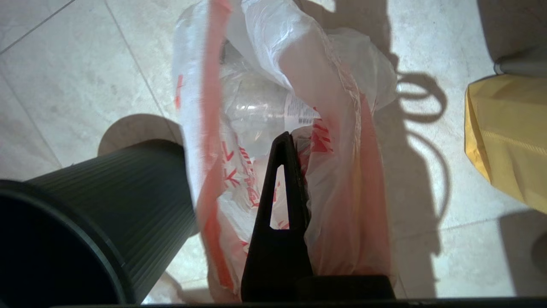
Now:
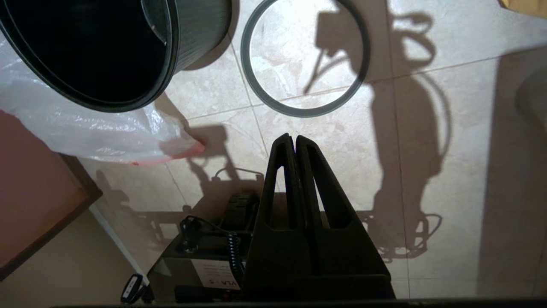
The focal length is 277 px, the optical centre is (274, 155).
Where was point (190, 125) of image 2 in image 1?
[183, 288]
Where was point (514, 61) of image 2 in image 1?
[518, 222]
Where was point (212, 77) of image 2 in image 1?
[200, 245]
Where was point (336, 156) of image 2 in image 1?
out of view
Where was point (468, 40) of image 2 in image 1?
[459, 204]
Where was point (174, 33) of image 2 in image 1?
[130, 295]
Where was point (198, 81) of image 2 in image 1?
[187, 249]
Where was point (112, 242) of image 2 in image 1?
out of view
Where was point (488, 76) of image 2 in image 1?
[492, 237]
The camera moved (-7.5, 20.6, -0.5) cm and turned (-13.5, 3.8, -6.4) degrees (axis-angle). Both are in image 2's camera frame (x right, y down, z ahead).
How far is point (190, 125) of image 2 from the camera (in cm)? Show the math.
Same point in image 1: (183, 288)
Lens distortion: small
Without the rotation = (183, 288) rotated by (13.5, -3.8, 6.4) degrees = (160, 206)
Shift in y = 206 - 125 = 81 px
Pixels from centre = 206 - 155 = 51 px
Depth = (focal length * move down - pixels from centre * move ahead) / shift = (277 * 20.6 - 51 * (-0.5)) / 81 = (5706.2 - (-25.5)) / 81 = 5731.7 / 81 = 70.8 cm
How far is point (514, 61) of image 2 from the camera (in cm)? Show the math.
Same point in image 1: (518, 222)
Lens distortion: small
Without the rotation = (518, 222) rotated by (13.5, -3.8, 6.4) degrees = (474, 177)
Shift in y = 177 - 61 = 116 px
Pixels from centre = 177 - 155 = 22 px
Depth = (focal length * move down - pixels from centre * move ahead) / shift = (277 * 20.6 - 22 * (-0.5)) / 116 = (5706.2 - (-11)) / 116 = 5717.2 / 116 = 49.3 cm
